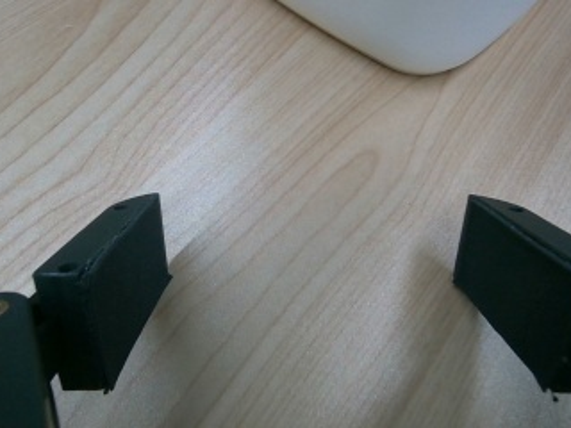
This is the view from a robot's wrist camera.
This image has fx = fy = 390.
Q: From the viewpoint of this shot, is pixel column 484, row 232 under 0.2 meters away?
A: yes
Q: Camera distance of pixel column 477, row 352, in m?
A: 0.094 meters
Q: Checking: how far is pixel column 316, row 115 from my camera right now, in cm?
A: 12.6 centimeters
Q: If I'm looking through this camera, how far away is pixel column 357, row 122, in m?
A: 0.125 meters
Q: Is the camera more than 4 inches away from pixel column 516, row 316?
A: no
